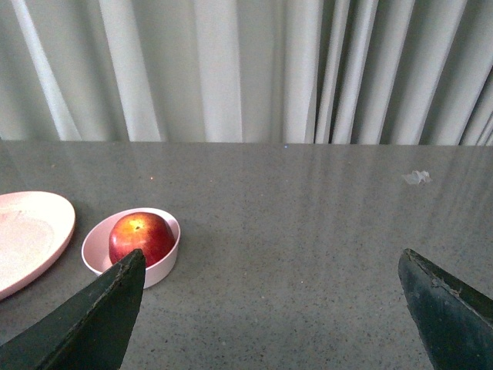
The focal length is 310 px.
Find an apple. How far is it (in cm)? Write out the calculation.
Position in the image: (139, 230)
Edge pixels: (109, 235), (174, 242)
Span in pixels = √((174 − 109)² + (242 − 235)²) = 65 px
True span ≈ 7.7 cm
Depth = focal length × true span ÷ span in pixels = 310 × 7.7 ÷ 65 = 36.7 cm
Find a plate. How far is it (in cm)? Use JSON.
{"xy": [36, 219], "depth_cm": 48.8}
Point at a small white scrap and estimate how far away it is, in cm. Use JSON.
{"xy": [417, 177], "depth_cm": 59.5}
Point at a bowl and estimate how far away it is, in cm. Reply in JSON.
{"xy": [96, 242], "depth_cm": 40.2}
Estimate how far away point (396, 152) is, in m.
0.695
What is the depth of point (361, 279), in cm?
38.4
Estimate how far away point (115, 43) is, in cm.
61.9
